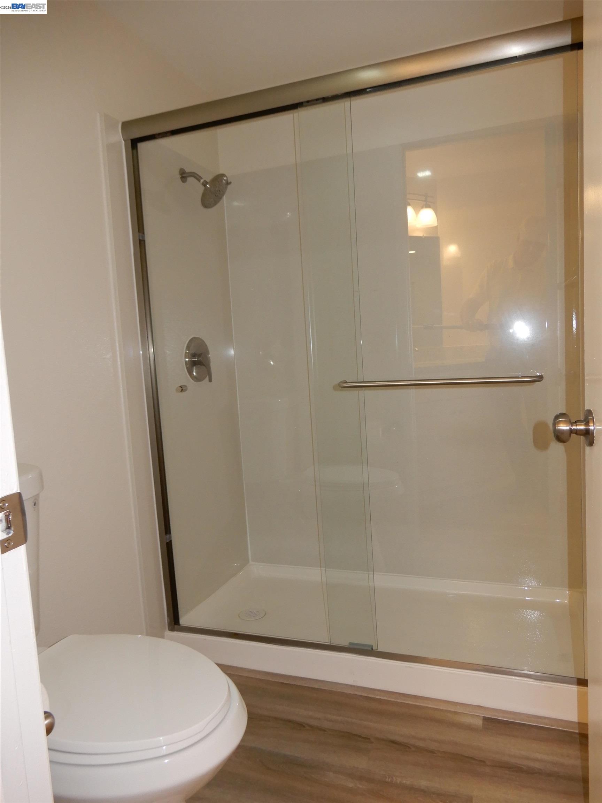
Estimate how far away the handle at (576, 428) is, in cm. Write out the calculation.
Endpoints: (552, 428), (595, 428)
Real size ~ 7.7 cm
Size in pixels = 595 - 552 = 43 px
Focal length ~ 560 px
Distance from the camera = focal length * real size / size in pixels = 560 * 7.7 / 43 = 100.3 cm
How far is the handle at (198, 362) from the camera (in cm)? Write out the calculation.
Endpoints: (195, 336), (199, 382)
Real size ~ 18.7 cm
Size in pixels = sqrt((199 - 195)**2 + (382 - 336)**2) = 46 px
Distance from the camera = focal length * real size / size in pixels = 560 * 18.7 / 46 = 227.7 cm
